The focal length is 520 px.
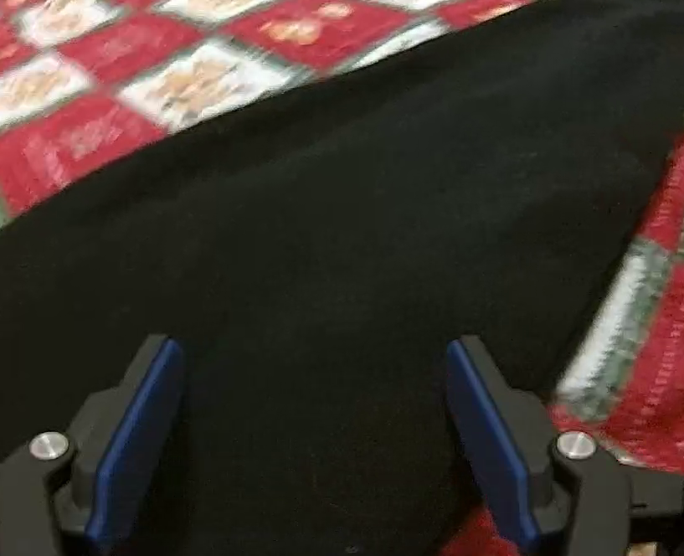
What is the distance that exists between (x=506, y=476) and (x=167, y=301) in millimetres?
95

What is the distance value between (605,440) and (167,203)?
15.2 cm

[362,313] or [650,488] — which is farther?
[362,313]

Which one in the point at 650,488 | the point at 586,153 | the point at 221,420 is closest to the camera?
the point at 650,488

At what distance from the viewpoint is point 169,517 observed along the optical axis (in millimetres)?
98

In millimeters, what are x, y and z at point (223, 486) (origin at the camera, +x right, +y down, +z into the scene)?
(-25, 47, 105)

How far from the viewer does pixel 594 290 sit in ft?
0.50

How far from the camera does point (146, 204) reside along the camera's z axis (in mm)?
152

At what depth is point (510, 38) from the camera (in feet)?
0.82

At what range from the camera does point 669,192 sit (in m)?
0.19

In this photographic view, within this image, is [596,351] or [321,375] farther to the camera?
[596,351]

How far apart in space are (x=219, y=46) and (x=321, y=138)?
0.14 metres

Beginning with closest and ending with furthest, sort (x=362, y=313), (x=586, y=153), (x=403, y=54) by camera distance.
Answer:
(x=362, y=313), (x=586, y=153), (x=403, y=54)

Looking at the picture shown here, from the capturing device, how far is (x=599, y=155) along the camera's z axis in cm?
18.7

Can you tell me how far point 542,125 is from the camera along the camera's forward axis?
199 millimetres

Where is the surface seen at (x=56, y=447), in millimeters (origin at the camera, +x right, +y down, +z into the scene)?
(-46, 29, 72)

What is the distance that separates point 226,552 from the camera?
96 millimetres

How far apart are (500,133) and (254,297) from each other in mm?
122

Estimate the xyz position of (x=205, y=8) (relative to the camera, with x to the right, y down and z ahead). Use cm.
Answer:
(-9.6, -19.0, 31.9)

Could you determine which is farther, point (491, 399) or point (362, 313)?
point (362, 313)

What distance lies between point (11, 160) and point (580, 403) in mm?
243

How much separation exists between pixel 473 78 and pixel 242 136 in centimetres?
11.6

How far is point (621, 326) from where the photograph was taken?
156mm
